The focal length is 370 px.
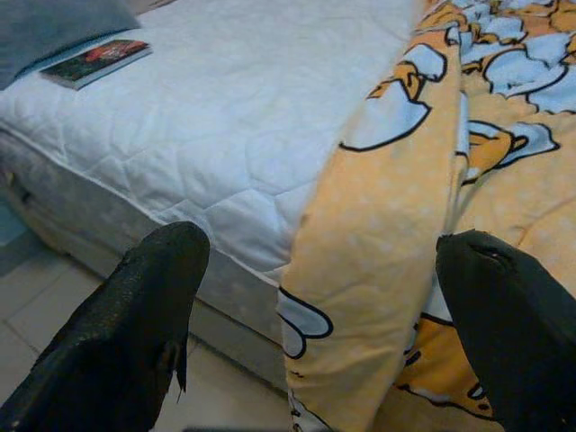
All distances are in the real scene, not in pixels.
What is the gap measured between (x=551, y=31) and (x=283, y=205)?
586 mm

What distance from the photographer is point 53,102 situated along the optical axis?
0.686m

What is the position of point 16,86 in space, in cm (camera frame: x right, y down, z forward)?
(-57.1, -27.8, 75.0)

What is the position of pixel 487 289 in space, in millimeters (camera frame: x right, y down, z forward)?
(42, 15, 79)

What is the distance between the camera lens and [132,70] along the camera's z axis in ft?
2.408

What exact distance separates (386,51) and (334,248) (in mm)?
458

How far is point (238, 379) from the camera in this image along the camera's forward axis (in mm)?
843

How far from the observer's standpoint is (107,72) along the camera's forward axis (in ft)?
2.412

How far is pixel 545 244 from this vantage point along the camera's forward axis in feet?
1.055

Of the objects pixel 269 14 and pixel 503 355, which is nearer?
pixel 503 355

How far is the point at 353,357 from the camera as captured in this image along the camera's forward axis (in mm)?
385

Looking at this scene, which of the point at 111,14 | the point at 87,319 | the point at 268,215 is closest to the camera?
the point at 87,319

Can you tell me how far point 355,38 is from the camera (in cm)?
71.9

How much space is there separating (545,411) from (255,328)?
569 millimetres

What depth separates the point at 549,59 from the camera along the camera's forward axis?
53.2 cm

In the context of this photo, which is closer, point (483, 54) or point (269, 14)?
point (483, 54)

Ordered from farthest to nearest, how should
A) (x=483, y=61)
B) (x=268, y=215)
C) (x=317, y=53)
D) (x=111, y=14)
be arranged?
1. (x=111, y=14)
2. (x=317, y=53)
3. (x=483, y=61)
4. (x=268, y=215)

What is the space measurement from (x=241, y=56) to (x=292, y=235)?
467 mm

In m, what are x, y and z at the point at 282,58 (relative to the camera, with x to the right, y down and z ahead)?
(-0.017, -0.307, 0.689)

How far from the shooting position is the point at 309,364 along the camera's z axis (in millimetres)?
425

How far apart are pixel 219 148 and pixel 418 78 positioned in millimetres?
275

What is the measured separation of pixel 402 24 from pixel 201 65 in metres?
0.420
